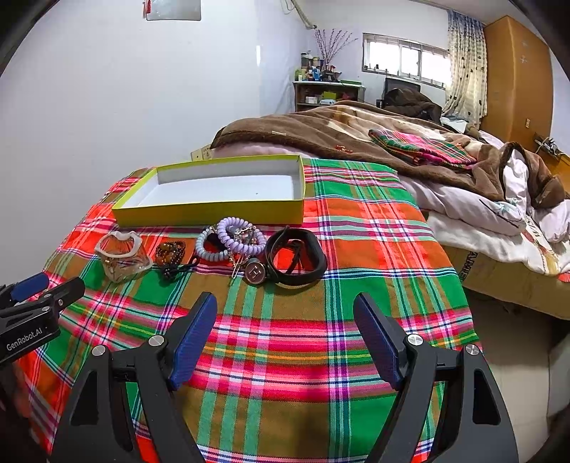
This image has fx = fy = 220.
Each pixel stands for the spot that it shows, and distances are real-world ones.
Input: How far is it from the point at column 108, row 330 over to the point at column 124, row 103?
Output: Approx. 1059 mm
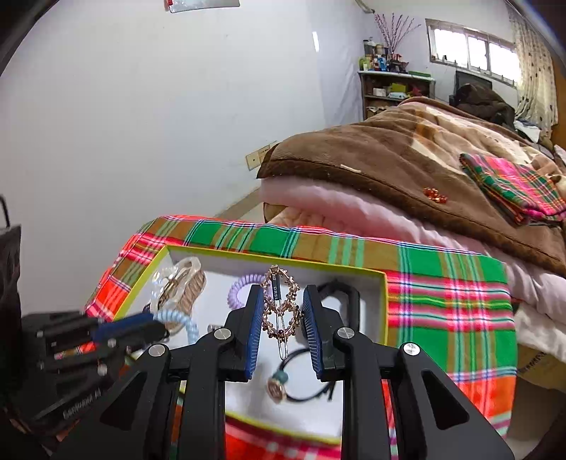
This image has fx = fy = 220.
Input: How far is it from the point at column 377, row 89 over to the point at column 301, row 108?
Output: Approx. 1087 mm
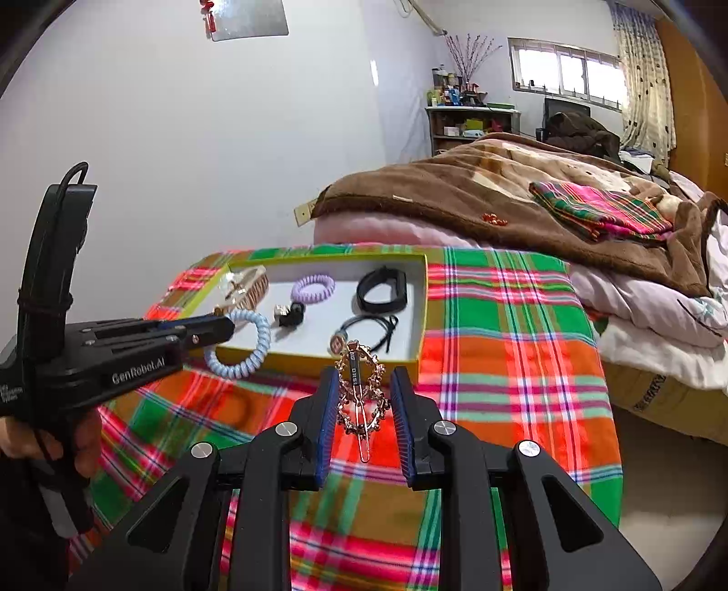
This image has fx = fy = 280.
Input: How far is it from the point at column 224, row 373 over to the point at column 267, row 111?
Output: Approx. 1192 mm
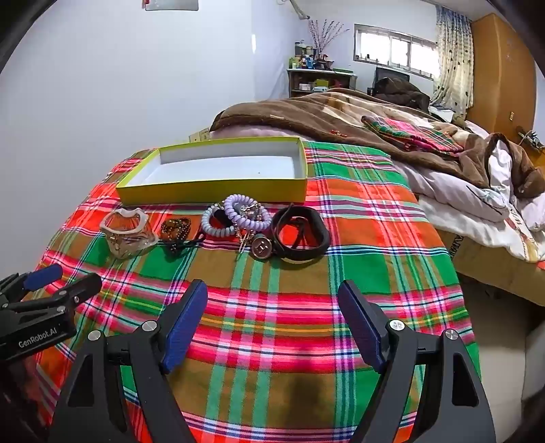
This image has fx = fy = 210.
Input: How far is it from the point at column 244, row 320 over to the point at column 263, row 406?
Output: Approx. 69 mm
